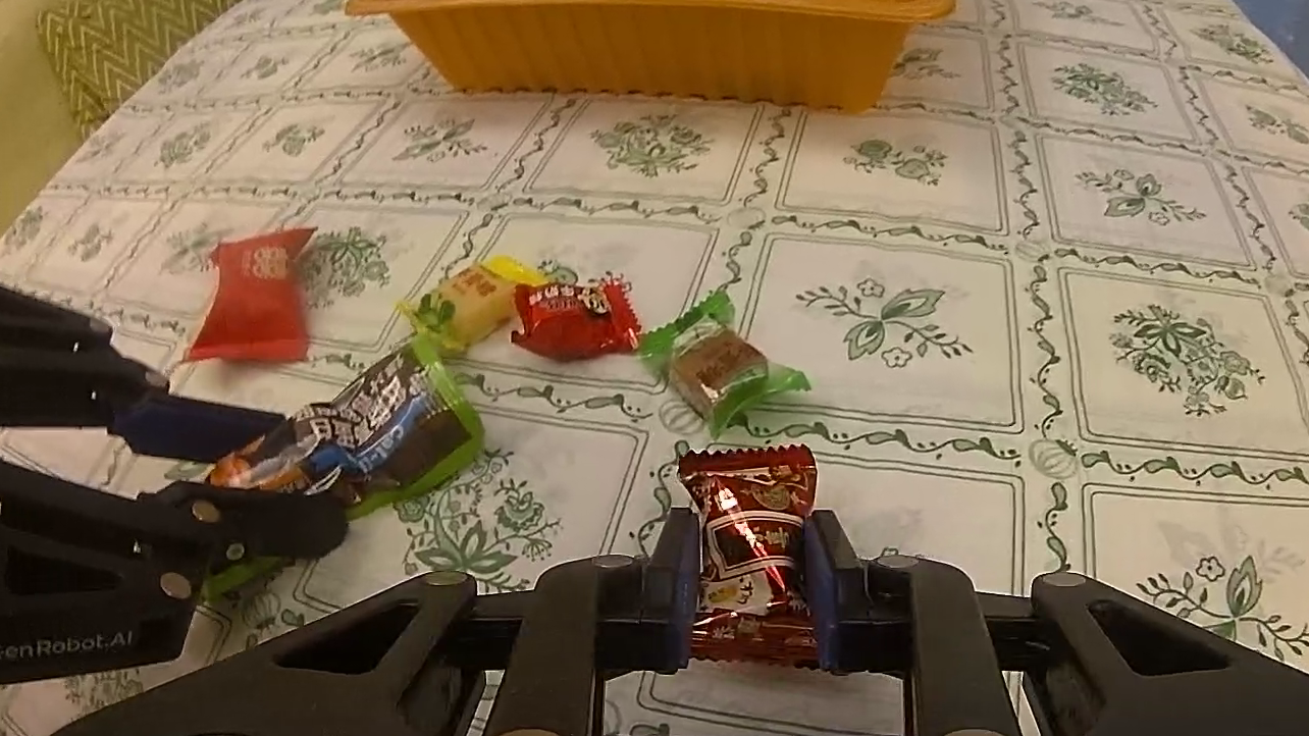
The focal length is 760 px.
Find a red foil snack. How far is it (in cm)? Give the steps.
Pixel: (562, 319)
Endpoints: (573, 284), (577, 359)
Size in the image = √((577 - 573)² + (359 - 284)²) = 75 px
True size ≈ 2.1 cm
Depth = focal length · true size / size in the image = 760 · 2.1 / 75 = 21.3 cm
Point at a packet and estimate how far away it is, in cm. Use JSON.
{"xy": [472, 301], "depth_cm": 22.5}
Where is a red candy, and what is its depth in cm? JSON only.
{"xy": [256, 315], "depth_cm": 22.3}
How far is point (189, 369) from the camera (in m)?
0.226
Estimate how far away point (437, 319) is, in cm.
22.0
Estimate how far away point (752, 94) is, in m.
0.313
